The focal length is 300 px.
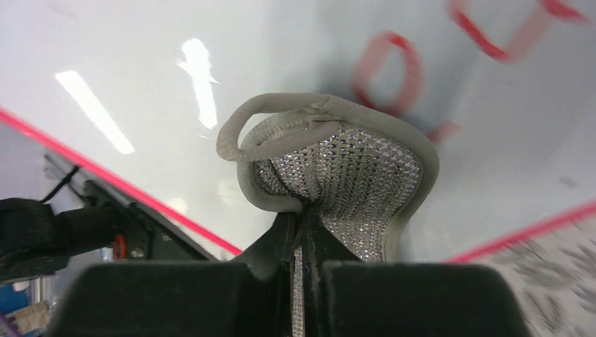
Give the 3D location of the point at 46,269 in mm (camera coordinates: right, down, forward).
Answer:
(-315, 122, 373)

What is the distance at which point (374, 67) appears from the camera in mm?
113

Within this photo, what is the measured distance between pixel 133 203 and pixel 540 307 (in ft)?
1.49

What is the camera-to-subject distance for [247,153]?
0.12 m

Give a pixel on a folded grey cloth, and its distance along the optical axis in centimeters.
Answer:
[330, 169], 12.4 centimeters

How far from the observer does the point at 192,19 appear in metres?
0.11

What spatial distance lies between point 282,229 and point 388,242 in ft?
0.22

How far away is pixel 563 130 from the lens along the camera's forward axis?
0.11 meters

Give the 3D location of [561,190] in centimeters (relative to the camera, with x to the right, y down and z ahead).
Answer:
(10.9, 0.8, 12.5)

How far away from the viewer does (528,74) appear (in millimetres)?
101

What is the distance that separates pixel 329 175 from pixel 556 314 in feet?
0.52

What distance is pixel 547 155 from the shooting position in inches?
4.58

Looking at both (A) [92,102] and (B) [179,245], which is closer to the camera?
(A) [92,102]

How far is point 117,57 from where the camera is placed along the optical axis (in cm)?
11.8

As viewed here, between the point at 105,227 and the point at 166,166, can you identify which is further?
the point at 105,227

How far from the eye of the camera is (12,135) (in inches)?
22.26

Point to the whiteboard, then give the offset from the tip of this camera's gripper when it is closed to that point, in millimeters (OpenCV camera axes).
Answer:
[134, 78], offset (-67, -57, -26)

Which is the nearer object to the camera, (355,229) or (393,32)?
(393,32)

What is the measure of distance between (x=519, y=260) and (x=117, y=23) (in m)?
0.23
